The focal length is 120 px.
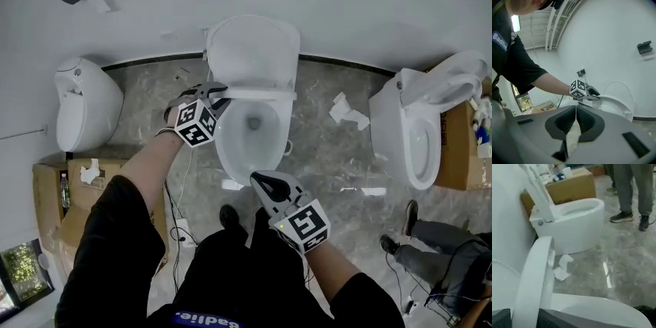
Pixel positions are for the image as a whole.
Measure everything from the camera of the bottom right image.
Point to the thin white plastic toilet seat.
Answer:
(533, 280)

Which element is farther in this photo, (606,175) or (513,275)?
(606,175)

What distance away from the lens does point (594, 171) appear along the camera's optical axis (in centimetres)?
346.3

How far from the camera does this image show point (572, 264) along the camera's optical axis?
1.18 m

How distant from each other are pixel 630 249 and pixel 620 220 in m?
0.49

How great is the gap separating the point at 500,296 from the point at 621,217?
5.331 ft

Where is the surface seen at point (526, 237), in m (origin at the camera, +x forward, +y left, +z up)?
(1.225, 0.513, 0.106)

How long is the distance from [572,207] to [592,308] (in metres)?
0.96

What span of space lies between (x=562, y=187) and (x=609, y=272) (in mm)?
927

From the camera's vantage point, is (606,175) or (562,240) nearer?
(562,240)

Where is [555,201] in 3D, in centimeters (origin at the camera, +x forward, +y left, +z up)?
(124.2, 18.0, 48.2)

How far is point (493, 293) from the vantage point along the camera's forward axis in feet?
0.92

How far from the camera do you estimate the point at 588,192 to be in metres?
1.26

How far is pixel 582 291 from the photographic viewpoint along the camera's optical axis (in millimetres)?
964

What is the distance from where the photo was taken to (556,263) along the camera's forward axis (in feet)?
3.97

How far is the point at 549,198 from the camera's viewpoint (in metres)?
1.15

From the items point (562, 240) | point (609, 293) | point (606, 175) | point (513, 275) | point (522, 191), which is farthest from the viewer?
point (606, 175)

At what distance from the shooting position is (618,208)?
1837 millimetres
